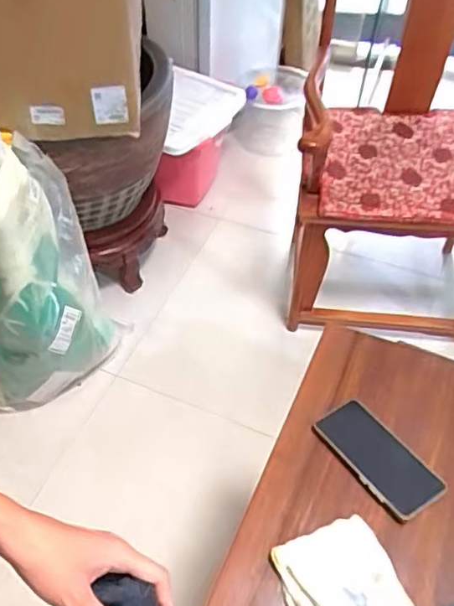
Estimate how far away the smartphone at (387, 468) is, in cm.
74.1
